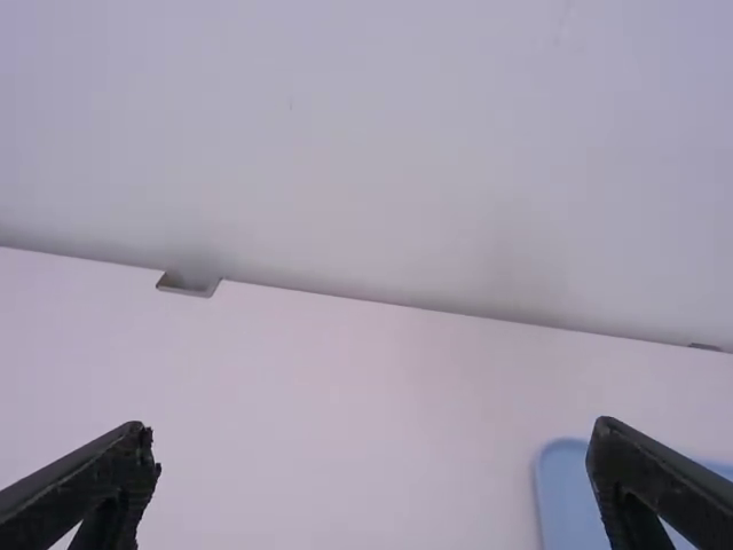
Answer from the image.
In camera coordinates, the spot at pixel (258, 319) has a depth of 46.1 cm.
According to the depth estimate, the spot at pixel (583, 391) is 42.1 cm from the camera.
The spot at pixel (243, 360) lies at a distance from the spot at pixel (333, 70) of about 26.7 cm.
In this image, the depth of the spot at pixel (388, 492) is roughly 33.9 cm.
